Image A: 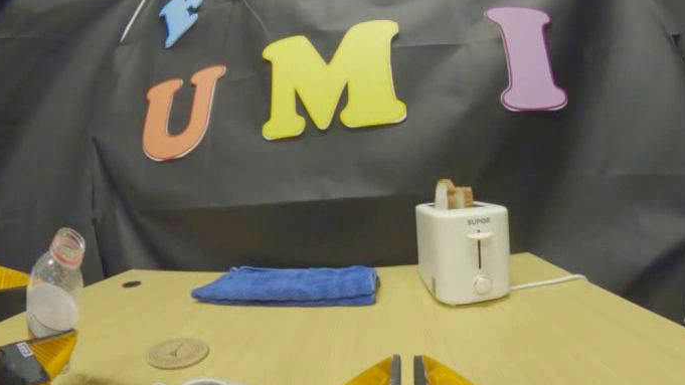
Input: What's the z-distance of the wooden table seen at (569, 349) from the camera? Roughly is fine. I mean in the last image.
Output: From the look of it, the wooden table seen at (569, 349) is 26 cm from the camera.
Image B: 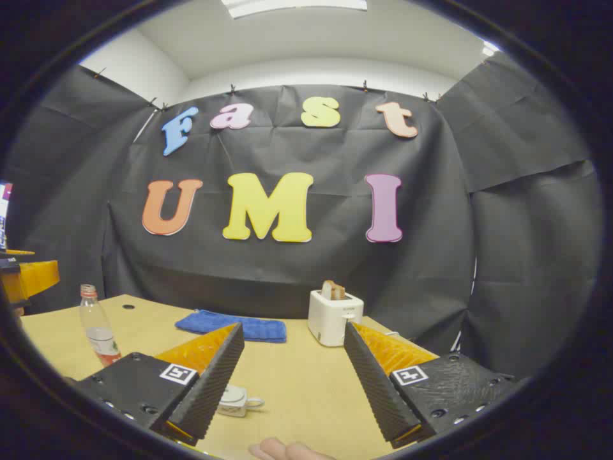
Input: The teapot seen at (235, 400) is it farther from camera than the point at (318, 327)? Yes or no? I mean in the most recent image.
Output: No.
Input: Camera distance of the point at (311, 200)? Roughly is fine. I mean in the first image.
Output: The point at (311, 200) sits 80 cm from the camera.
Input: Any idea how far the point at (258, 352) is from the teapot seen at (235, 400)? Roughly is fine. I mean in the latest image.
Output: Measured point to point, the point at (258, 352) and the teapot seen at (235, 400) are 31 cm apart.
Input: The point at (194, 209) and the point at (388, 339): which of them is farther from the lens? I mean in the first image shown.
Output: Of the point at (194, 209) and the point at (388, 339), the more remote from the camera is the point at (194, 209).
